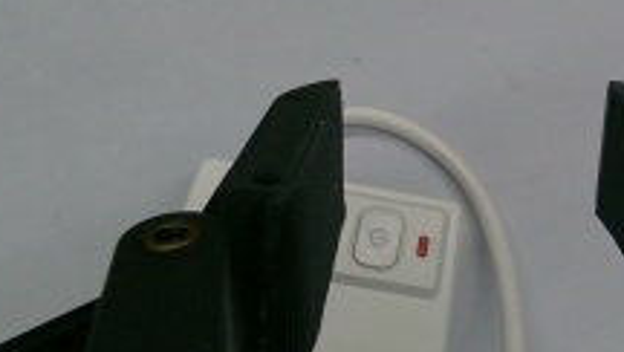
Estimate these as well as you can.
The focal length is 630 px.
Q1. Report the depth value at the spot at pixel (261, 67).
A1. Roughly 256 millimetres.

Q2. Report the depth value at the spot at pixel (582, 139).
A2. Roughly 230 millimetres.

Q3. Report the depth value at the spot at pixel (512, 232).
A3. Roughly 216 millimetres.

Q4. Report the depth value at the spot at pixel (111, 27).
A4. Roughly 269 millimetres.

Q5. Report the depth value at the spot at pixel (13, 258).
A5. Roughly 227 millimetres.

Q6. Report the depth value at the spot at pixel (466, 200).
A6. Roughly 222 millimetres.

